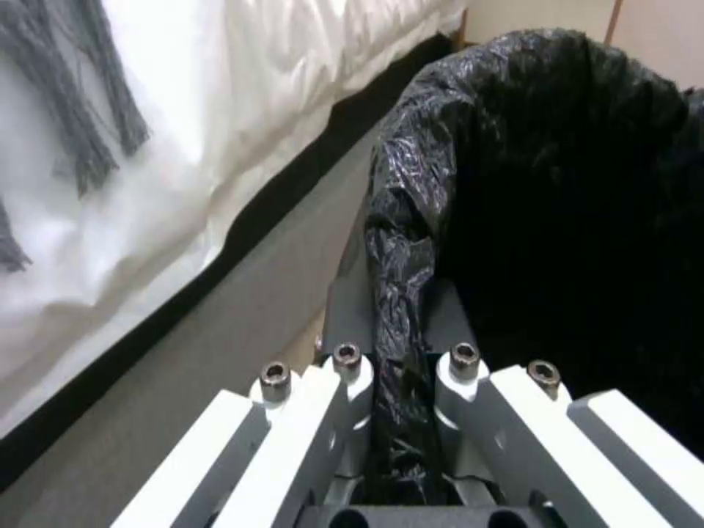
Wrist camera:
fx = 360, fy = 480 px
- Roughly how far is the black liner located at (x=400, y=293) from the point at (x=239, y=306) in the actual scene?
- 0.470 metres.
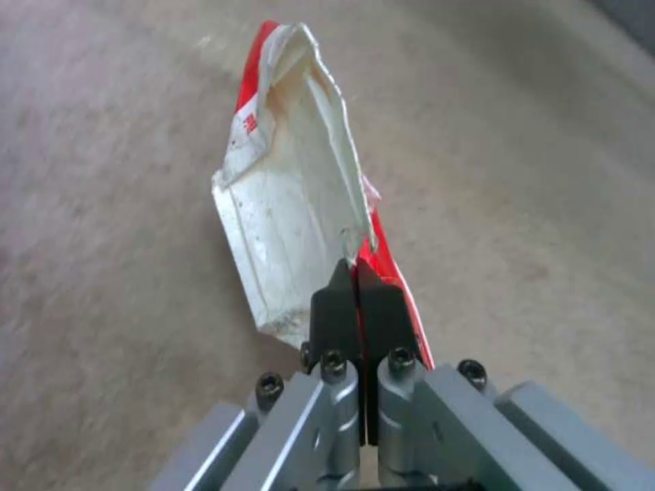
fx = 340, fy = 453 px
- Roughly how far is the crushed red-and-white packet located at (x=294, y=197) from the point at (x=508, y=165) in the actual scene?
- 0.263 metres.
